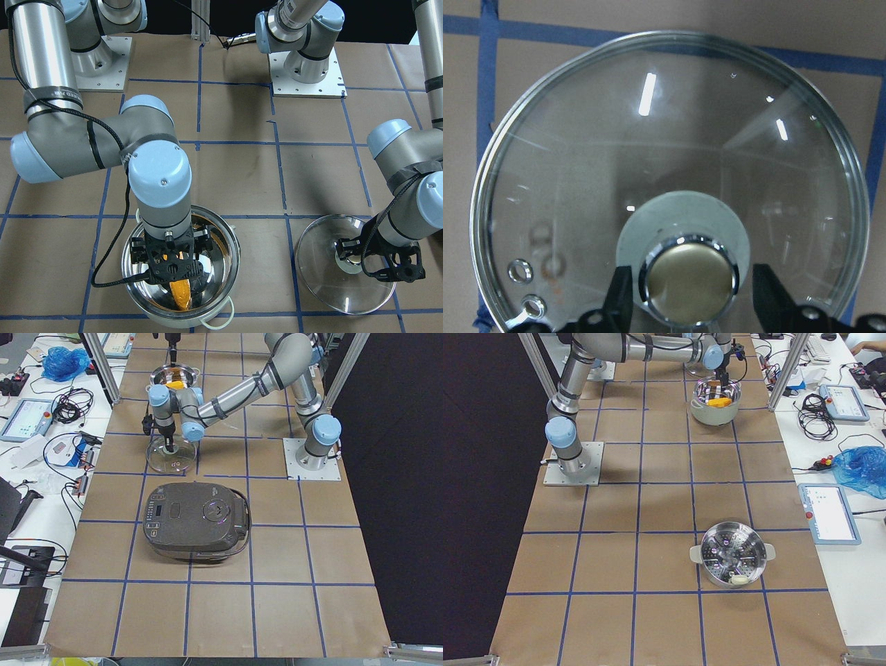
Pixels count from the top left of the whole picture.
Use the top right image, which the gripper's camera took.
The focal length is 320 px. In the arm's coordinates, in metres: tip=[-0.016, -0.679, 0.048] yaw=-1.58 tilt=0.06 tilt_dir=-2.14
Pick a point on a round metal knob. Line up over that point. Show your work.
Round metal knob: pixel (687, 274)
Spot straight below the gripper: (691, 282)
Error right in the picture: about -0.003 m
Error up in the picture: about 0.012 m
Picture right, in the arm's axes = (cos(yaw), sin(yaw)) = (cos(-1.58), sin(-1.58)) = (-0.009, -1.000)
Picture up, in the arm's axes = (-sin(yaw), cos(yaw)) = (1.000, -0.009)
Move = error right * picture right + error up * picture up = -0.003 * (-0.009, -1.000) + 0.012 * (1.000, -0.009) = (0.012, 0.003) m
Target = tip + move = (-0.016, -0.679) + (0.012, 0.003) = (-0.004, -0.676) m
Distance to move = sqrt(0.012^2 + 0.003^2) = 0.012 m
Lined up before moving (within 0.02 m)? 0.012 < 0.02, so yes
